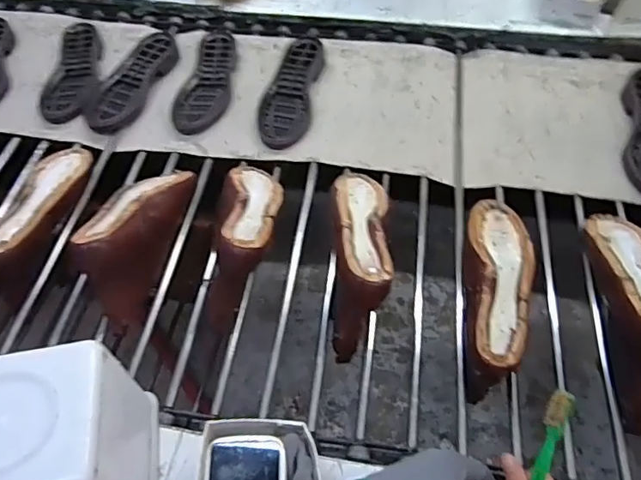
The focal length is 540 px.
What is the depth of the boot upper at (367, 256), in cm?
72.8
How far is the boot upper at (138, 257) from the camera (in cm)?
73.4
